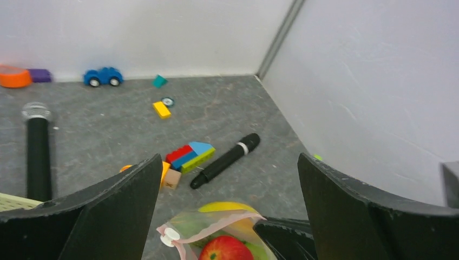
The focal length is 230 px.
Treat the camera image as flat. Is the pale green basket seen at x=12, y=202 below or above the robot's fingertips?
below
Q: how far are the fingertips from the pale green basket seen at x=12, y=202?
roughly 0.393 m
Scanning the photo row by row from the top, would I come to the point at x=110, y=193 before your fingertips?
no
